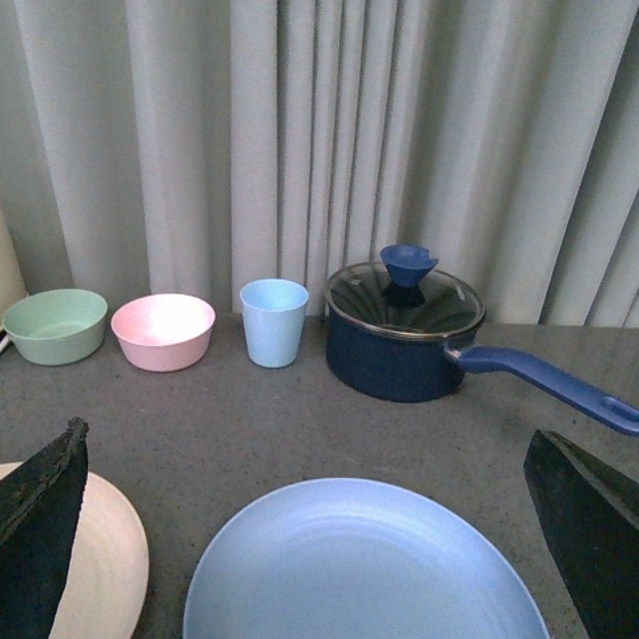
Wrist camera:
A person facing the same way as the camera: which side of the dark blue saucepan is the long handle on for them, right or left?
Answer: right
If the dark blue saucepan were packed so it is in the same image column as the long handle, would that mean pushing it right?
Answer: yes
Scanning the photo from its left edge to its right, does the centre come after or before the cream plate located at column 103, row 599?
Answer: after
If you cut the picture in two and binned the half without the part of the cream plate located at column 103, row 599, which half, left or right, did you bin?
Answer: right
